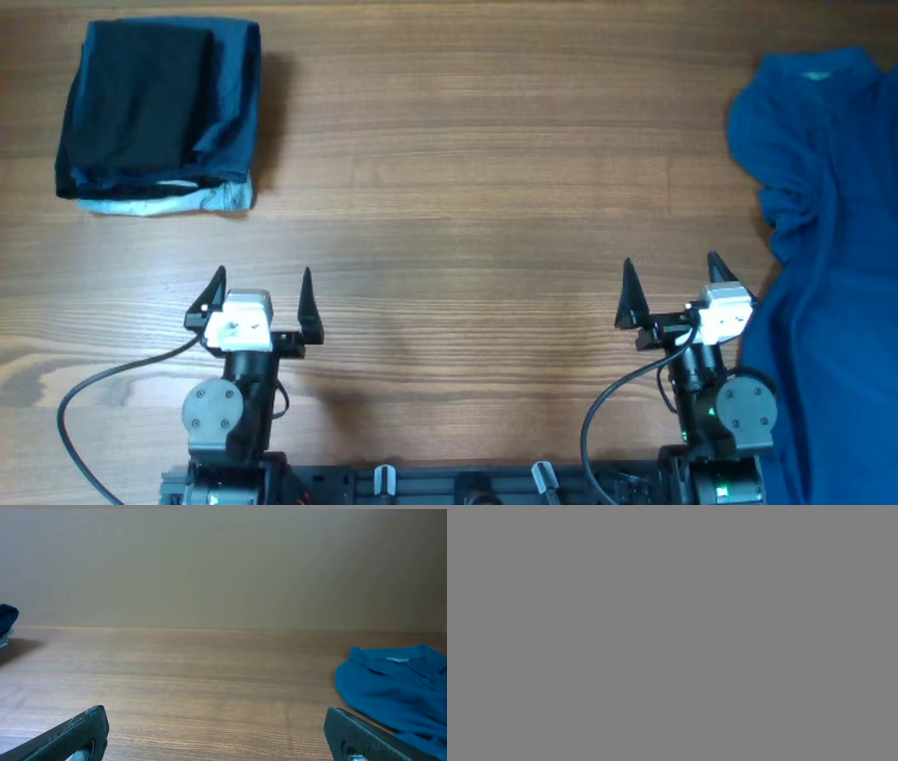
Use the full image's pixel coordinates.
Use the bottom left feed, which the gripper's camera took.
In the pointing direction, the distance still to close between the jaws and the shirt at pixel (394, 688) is 8.9 inches.
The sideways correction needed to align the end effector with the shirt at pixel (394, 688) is 11.0 inches right.
